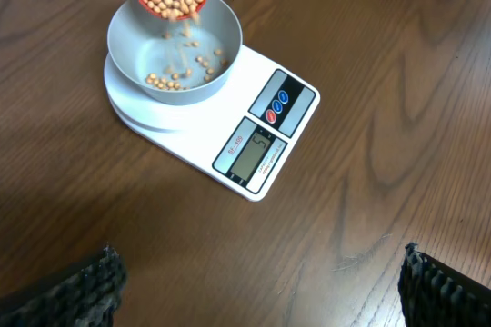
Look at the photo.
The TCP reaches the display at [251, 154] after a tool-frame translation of 14 mm to the left, 56 mm down and 211 mm forward.
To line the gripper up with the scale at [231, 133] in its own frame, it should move 35 mm to the left and 36 mm down.
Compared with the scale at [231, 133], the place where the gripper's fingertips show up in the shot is lower.
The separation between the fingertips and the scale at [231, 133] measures 228 mm.
